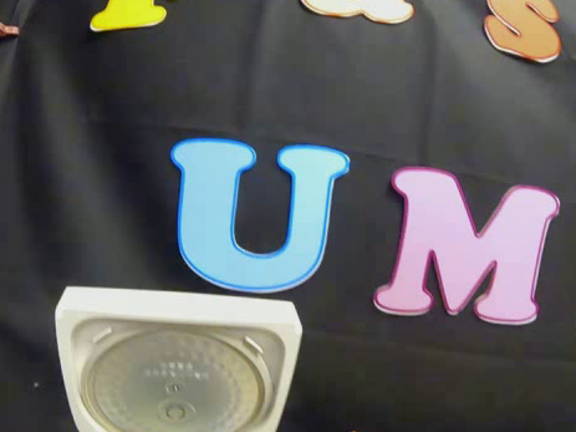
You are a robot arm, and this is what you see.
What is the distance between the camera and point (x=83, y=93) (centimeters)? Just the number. 75.2
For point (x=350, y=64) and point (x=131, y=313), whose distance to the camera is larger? point (x=350, y=64)
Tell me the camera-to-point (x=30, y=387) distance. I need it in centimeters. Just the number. 72.2
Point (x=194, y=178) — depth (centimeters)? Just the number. 74.4
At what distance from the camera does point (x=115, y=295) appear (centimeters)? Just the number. 32.9
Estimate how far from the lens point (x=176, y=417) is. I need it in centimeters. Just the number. 37.4
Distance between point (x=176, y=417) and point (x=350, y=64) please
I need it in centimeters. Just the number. 72.6
